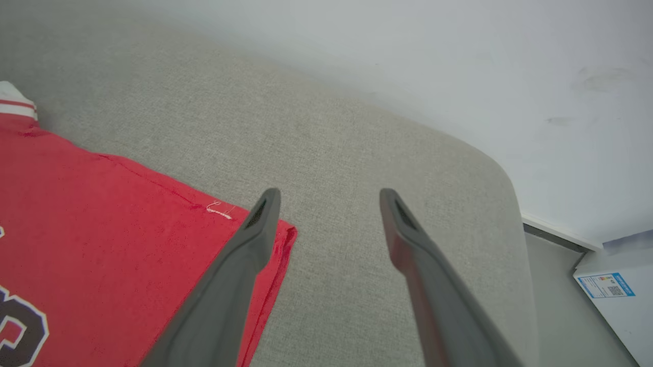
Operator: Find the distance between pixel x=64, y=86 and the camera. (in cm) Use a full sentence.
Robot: Pixel x=64, y=86 lies at roughly 26.7 cm from the camera.
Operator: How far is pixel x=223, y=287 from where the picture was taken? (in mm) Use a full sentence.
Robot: Seen from the camera, pixel x=223, y=287 lies at a depth of 65 mm.
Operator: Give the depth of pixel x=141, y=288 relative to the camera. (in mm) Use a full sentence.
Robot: The depth of pixel x=141, y=288 is 196 mm.
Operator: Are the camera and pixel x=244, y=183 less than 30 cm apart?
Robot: Yes
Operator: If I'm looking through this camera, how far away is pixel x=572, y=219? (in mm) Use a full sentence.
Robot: The range from the camera to pixel x=572, y=219 is 682 mm.
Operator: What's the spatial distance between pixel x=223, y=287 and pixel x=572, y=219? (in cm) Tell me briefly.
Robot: Straight-line distance, pixel x=223, y=287 to pixel x=572, y=219: 96.1 cm.
